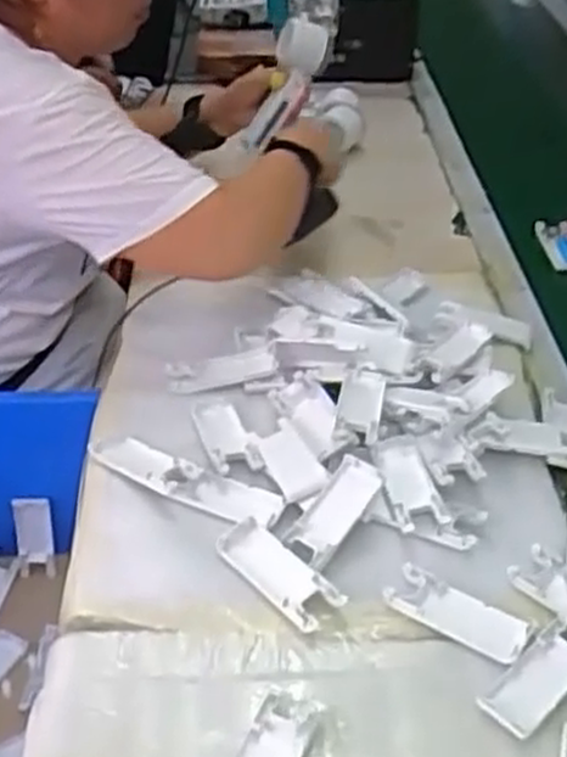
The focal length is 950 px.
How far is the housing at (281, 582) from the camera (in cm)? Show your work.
Opposite edges: (220, 536), (319, 627)
True size ≈ 10.0 cm
Apparent size = √((319 - 220)² + (627 - 536)²) = 134 px
Depth = focal length × true size / apparent size = 950 × 10.0 / 134 = 70.9 cm
